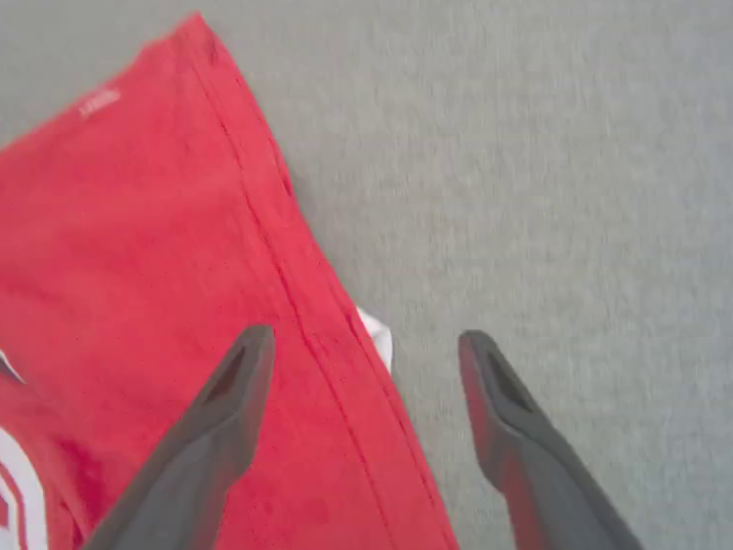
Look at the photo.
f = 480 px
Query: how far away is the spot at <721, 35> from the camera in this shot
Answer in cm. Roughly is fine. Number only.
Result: 20
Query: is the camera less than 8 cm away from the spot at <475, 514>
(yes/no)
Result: no
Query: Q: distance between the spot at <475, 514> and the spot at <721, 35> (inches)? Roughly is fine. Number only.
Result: 8
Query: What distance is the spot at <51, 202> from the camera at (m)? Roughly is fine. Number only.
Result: 0.24
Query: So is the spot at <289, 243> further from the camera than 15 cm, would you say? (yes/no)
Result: yes
